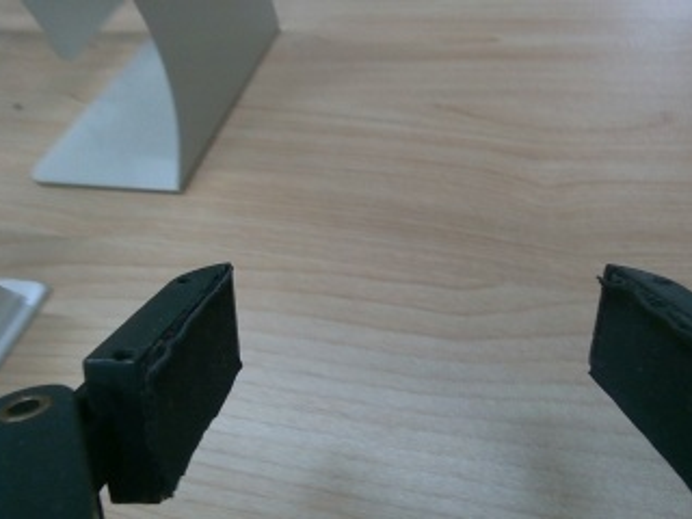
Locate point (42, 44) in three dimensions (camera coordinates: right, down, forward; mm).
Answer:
(-198, -141, 317)

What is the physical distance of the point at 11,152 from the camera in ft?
0.812

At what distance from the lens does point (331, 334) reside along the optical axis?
15.5cm

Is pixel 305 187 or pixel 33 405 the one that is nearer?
pixel 33 405

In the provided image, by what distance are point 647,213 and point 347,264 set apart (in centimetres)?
10.8

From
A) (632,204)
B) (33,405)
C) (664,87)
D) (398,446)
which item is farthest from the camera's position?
(664,87)

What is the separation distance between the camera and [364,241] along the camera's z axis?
17.4 cm

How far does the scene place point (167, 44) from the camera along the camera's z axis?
0.185m

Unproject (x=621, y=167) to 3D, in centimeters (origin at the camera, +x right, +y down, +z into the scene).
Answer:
(10.5, -3.5, 17.2)

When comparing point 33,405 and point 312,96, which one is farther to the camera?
point 312,96

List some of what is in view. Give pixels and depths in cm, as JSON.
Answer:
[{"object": "book stand", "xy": [132, 141], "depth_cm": 23.1}]

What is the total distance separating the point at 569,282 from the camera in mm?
149

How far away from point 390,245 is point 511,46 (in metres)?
0.132

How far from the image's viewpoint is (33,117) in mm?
264

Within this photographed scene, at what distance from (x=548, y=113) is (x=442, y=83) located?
0.169ft

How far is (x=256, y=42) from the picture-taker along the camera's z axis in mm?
251

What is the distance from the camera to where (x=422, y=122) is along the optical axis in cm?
20.6

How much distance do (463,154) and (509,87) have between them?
4.8 cm
